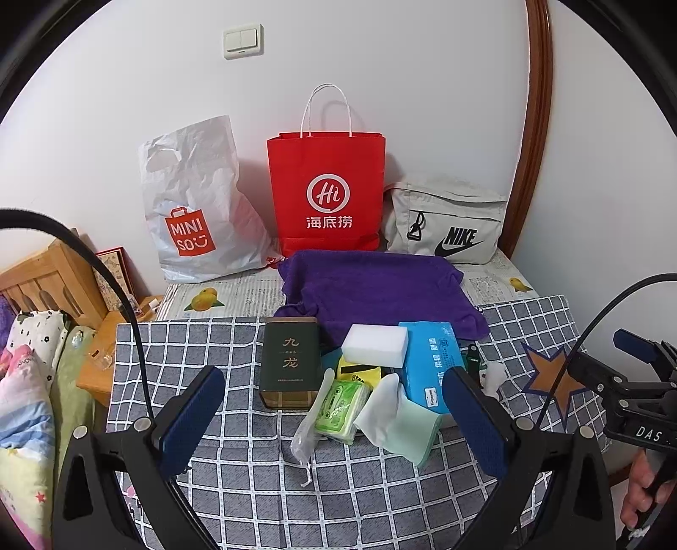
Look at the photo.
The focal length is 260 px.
Is the separation between the blue tissue pack seen at (x=432, y=364) and the camera under 20 centimetres?
Answer:
no
What's the range from the camera to the white Miniso bag seen at (x=194, y=207)? In centimeters, please. No need to be exact. Don't use digits.
Answer:
thirty-nine centimetres
Quick one: the red paper bag seen at (x=327, y=195) or the white sponge seen at (x=375, y=344), which is farther out from the camera?
Answer:
the red paper bag
Estimate the real-world distance between point (x=532, y=265) and the purple towel seen at (x=377, y=288). In centimeters, please. No need to be exact. Don't use digits.
Answer:
sixty centimetres
Which is closer to where the photo was taken from, the grey Nike bag seen at (x=449, y=224) or the green wet-wipe pack seen at (x=341, y=408)?
Answer:
the green wet-wipe pack
